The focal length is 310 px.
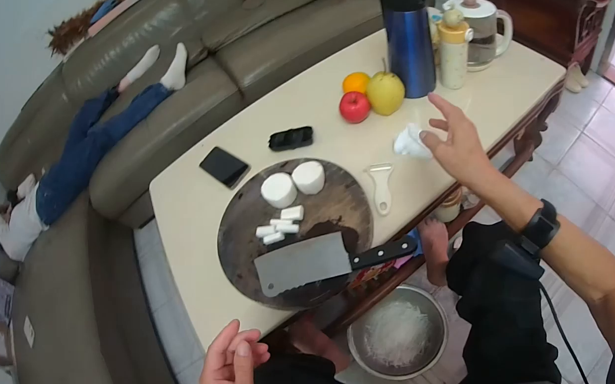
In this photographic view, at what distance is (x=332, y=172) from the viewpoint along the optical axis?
61.1 cm

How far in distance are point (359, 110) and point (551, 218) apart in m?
0.494

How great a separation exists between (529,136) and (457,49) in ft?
1.804

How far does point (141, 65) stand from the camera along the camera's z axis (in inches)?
57.94

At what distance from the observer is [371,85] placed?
669mm

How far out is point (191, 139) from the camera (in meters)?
1.168

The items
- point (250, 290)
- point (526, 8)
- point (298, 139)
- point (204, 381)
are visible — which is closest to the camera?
point (204, 381)

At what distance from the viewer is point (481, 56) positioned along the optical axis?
0.671m

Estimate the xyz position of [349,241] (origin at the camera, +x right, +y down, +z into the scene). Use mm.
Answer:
(70, 85, 519)

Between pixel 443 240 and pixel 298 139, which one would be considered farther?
pixel 443 240

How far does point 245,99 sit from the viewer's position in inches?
47.56

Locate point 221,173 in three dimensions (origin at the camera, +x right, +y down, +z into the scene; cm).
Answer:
(-21.8, -4.4, 75.5)

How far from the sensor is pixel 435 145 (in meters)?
0.352

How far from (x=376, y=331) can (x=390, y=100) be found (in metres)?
0.675

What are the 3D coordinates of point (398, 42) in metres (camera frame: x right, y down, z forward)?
(0.197, -0.346, 0.619)

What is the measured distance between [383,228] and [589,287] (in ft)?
1.223

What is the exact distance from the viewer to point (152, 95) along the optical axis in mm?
1205

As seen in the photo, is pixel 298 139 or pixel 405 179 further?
pixel 298 139

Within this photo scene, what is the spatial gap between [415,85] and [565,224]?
1.736 ft

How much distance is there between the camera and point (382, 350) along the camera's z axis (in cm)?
81.7

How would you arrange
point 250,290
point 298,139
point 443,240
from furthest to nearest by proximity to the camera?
1. point 443,240
2. point 298,139
3. point 250,290

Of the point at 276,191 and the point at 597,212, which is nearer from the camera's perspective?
the point at 276,191

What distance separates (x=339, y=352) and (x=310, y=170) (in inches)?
19.96
